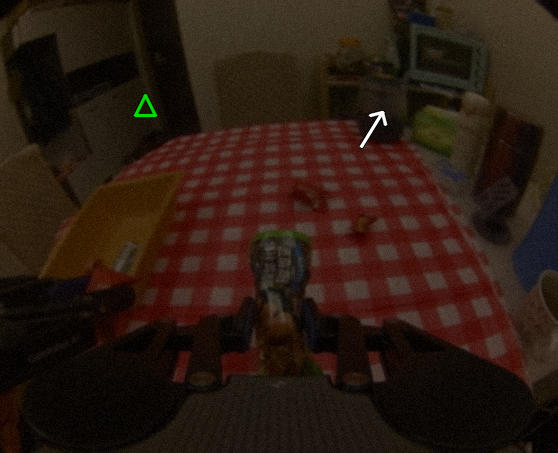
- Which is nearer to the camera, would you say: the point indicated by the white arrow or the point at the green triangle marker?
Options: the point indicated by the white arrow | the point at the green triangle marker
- the point indicated by the white arrow
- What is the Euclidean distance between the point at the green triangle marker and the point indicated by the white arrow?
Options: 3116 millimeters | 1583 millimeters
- 3116 millimeters
